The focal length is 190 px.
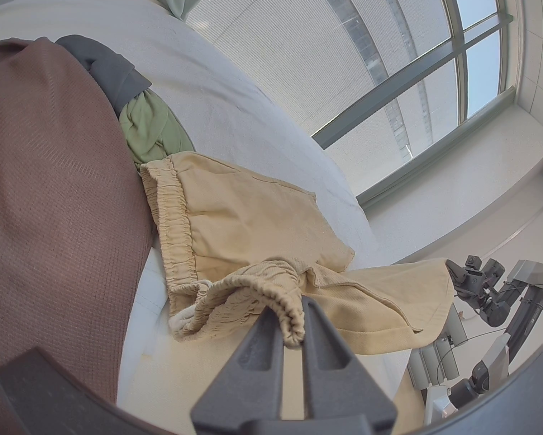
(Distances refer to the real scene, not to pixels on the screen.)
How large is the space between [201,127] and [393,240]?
2164 mm

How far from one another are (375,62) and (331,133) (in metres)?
0.649

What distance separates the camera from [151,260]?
5.75 inches

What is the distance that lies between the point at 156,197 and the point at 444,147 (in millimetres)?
2411

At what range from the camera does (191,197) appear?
0.176 meters

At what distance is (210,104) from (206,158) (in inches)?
8.40

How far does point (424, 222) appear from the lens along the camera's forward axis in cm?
160.6

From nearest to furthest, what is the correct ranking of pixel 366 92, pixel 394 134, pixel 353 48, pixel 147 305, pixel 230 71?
pixel 147 305 < pixel 230 71 < pixel 353 48 < pixel 366 92 < pixel 394 134

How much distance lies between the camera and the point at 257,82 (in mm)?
994

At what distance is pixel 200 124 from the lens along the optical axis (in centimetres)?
29.7

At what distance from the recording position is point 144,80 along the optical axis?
18.7 cm

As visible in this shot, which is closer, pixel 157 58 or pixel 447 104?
pixel 157 58

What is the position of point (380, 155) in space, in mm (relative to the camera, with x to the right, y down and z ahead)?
(1091, -614, 1604)

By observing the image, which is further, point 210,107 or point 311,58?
point 311,58

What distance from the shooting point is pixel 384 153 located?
1.591 meters

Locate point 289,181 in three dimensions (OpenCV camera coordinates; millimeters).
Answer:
(48, -96, 483)

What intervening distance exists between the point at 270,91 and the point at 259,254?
120.7 cm

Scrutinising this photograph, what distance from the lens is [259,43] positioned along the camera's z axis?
0.794 m

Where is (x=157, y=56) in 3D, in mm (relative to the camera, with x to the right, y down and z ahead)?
(-248, -326, 269)

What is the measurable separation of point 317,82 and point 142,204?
52.88 inches

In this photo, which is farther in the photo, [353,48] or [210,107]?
[353,48]

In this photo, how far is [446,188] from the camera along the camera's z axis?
1462 mm

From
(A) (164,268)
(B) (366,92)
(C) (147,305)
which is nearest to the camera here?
(C) (147,305)
